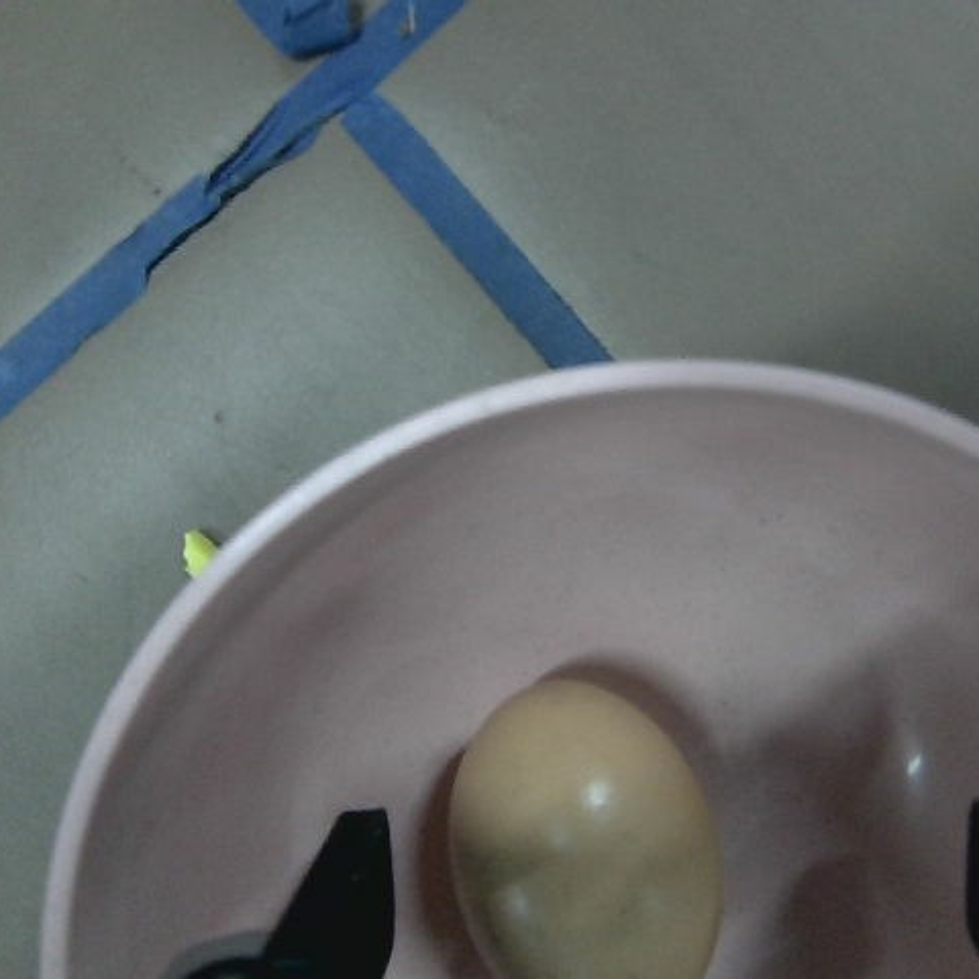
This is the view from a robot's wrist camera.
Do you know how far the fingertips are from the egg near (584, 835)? 2.2 cm
